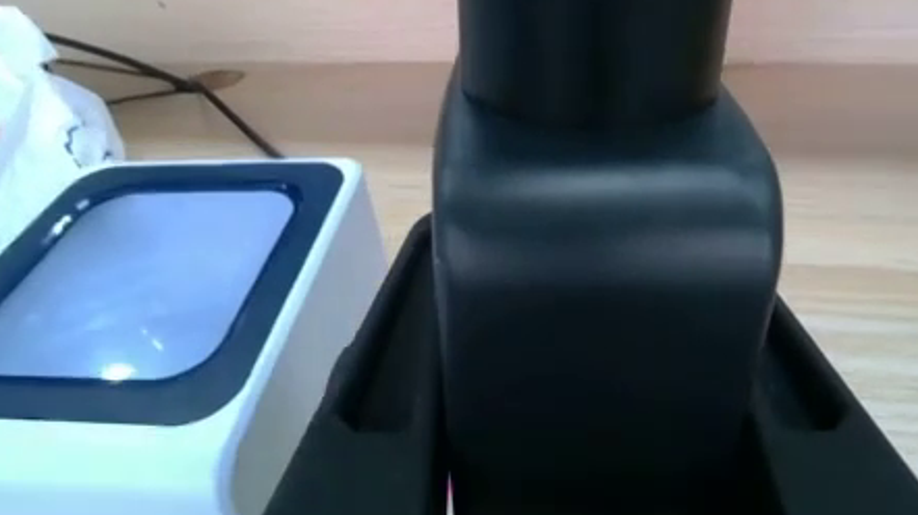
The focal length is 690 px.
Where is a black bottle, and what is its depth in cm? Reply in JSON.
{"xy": [611, 233], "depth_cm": 6.7}
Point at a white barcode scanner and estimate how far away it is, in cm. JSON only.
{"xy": [86, 414], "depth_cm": 13.3}
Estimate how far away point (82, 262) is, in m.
0.173
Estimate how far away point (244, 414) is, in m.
0.130
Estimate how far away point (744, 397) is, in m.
0.077
